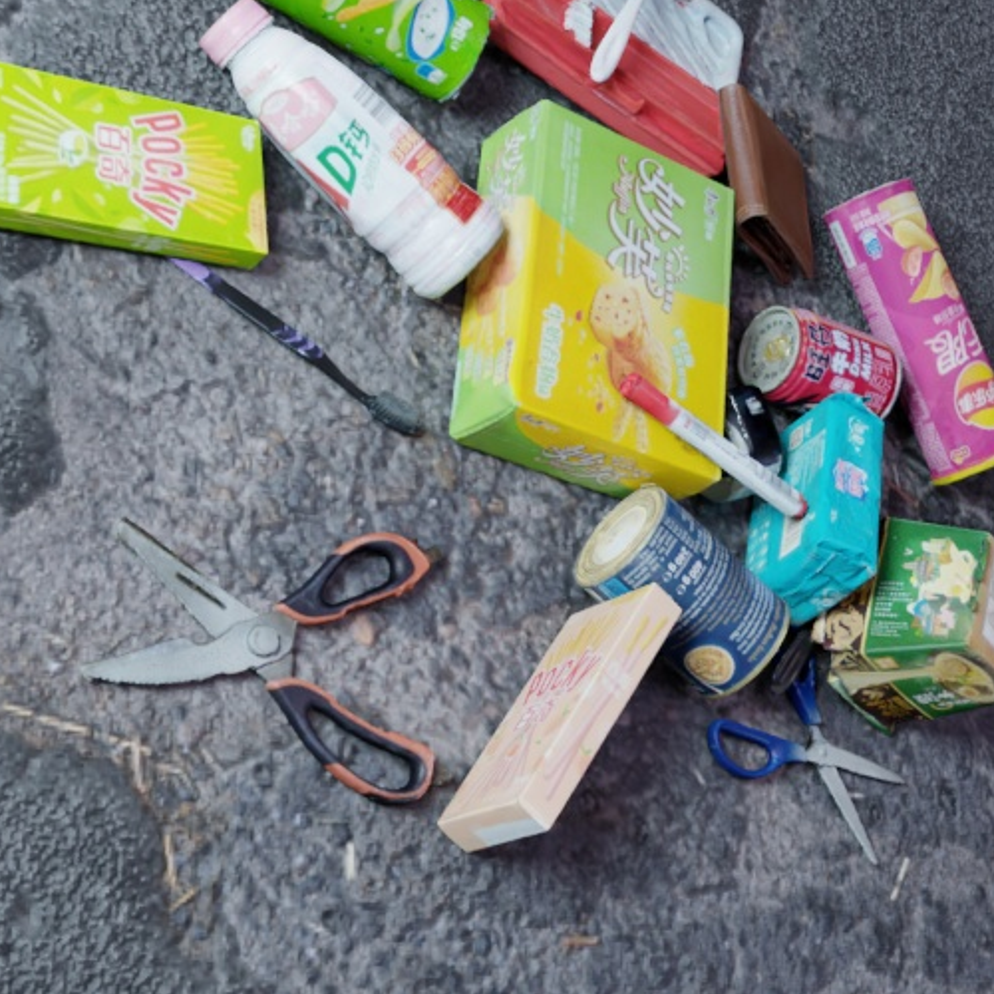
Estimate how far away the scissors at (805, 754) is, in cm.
114.3
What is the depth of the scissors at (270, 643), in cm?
94.3
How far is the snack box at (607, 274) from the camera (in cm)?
111.2
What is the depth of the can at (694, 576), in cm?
107.6
